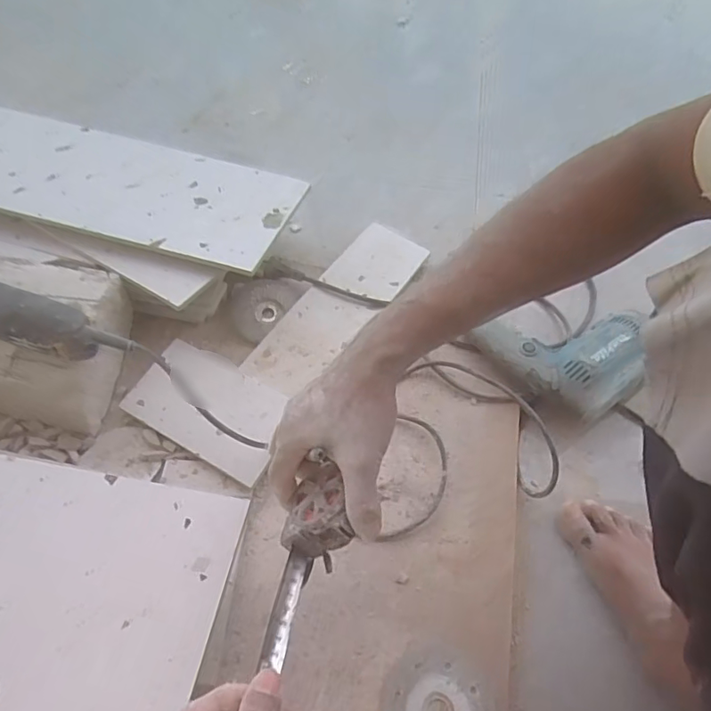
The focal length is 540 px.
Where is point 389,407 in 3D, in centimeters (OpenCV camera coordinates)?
(2.4, 3.6, 37.0)

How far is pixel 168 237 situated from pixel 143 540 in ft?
1.175

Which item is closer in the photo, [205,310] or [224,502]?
[224,502]

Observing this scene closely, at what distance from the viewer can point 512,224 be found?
0.356 m

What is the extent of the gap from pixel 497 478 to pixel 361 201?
0.486m

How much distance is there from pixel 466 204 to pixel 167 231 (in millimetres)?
480

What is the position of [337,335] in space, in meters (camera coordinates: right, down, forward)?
(-0.023, -0.026, 0.692)

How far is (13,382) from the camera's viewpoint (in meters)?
0.549

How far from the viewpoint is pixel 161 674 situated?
0.403m

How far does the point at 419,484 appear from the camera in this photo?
0.601 m

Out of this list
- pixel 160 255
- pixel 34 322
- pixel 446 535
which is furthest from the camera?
pixel 160 255

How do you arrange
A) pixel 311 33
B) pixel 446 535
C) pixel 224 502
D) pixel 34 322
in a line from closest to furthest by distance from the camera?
pixel 224 502 → pixel 34 322 → pixel 446 535 → pixel 311 33

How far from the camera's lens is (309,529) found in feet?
1.255

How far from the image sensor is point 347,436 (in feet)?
1.195

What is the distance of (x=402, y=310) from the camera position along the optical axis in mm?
369

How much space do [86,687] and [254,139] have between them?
2.660ft

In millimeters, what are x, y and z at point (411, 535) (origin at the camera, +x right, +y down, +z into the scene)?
(59, 189, 567)

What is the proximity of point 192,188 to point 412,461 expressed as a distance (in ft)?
1.486

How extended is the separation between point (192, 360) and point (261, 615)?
0.291 metres

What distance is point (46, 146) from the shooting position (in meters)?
0.745

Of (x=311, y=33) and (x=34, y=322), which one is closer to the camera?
(x=34, y=322)

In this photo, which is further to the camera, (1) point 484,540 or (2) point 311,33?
(2) point 311,33

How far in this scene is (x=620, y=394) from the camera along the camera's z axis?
61.7 cm
